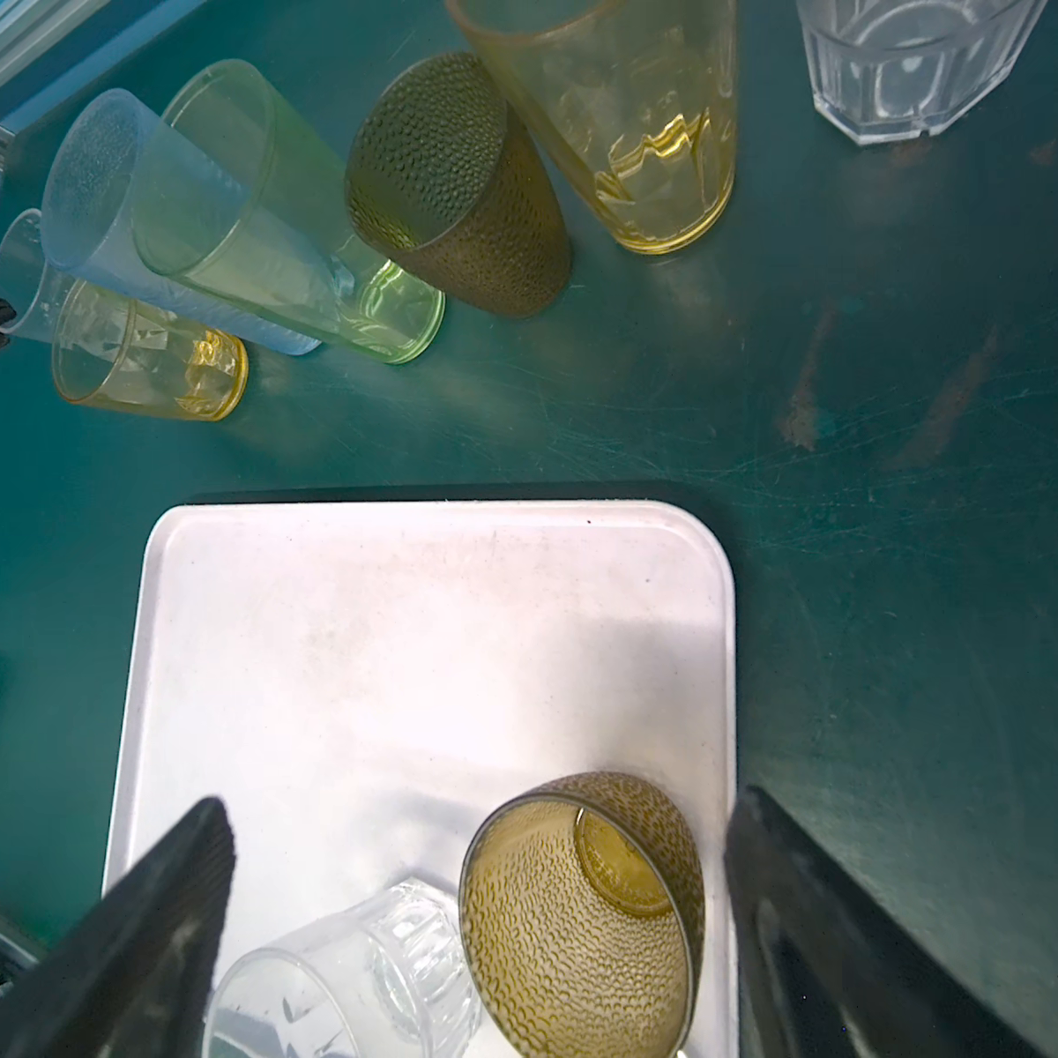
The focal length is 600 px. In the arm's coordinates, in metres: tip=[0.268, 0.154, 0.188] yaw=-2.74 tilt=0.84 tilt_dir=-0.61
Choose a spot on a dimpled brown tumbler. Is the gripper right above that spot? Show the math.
Dimpled brown tumbler: pixel (499, 255)
Spot straight below the gripper: (678, 701)
Error right in the image ~ -0.043 m
Error up in the image ~ 0.166 m
Image right, in the arm's axes = (cos(yaw), sin(yaw)) = (cos(-2.74), sin(-2.74)) = (-0.920, -0.391)
Image up, in the arm's axes = (-sin(yaw), cos(yaw)) = (0.391, -0.920)
Move = error right * image right + error up * image up = -0.043 * (-0.920, -0.391) + 0.166 * (0.391, -0.920) = (0.104, -0.136) m
Goal = tip + move = (0.268, 0.154) + (0.104, -0.136) = (0.372, 0.018) m
Distance to move = sqrt(0.104**2 + (-0.136)**2) = 0.171 m
Lined up (within 0.02 m)? 0.171 >= 0.02, so no
